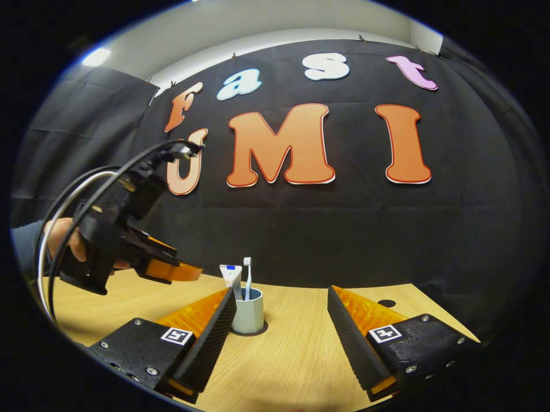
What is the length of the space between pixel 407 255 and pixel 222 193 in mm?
654

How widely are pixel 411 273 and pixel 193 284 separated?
28.97 inches

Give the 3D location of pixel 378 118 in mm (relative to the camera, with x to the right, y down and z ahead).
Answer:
(310, -304, 426)

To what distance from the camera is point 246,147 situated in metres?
0.576

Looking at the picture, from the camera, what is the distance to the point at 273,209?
557 mm

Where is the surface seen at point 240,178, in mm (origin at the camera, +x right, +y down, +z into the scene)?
(-112, -102, 590)

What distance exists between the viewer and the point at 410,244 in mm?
416

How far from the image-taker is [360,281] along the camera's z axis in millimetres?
475

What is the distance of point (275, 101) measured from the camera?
1.786ft

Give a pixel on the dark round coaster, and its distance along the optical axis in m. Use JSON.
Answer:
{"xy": [261, 331], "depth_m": 0.289}

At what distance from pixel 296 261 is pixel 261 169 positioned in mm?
342

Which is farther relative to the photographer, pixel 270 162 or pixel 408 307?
pixel 270 162

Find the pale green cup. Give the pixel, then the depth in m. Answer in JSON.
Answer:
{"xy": [248, 312], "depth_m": 0.280}

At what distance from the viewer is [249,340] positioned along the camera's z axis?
25.3 cm

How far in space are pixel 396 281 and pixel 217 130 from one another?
0.875 meters

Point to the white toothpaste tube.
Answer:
(231, 277)

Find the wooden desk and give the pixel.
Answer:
(288, 355)

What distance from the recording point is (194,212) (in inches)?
26.93

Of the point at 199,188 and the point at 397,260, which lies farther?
the point at 199,188

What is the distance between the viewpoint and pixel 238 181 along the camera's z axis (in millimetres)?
594

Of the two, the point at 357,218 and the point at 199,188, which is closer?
the point at 357,218
